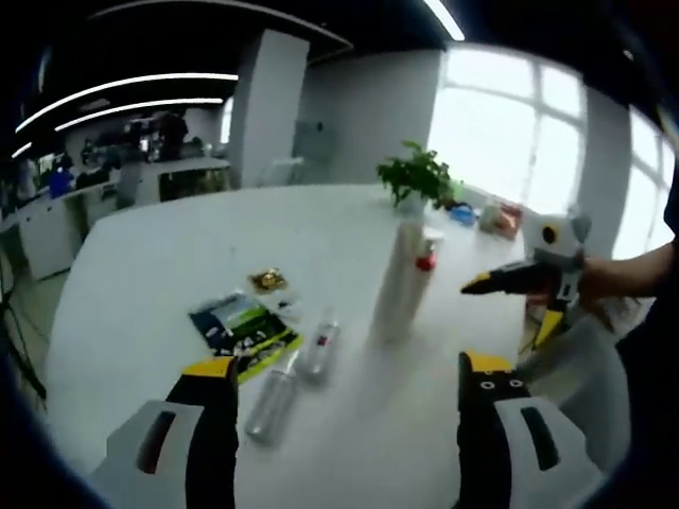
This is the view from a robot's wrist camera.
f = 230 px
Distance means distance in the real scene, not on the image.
[request] Please give distance of the point at [245, 90] from the point at [223, 333].
[reply] Approximately 306.6 cm.
[request] Please give distance of the point at [311, 152] from the point at [400, 172].
[reply] Approximately 288.5 cm.
[request] Please give distance of the point at [319, 226] from the point at [445, 433].
[reply] Approximately 63.1 cm.
[request] Report the depth value at the point at [319, 226].
[reply] Approximately 70.4 cm.
[request] Check if the point at [249, 91] is closer to camera than the point at [223, 333].
[reply] No.
[request] Who is nearer to the camera, the point at [400, 172] or the point at [311, 152]?
[reply] The point at [400, 172].
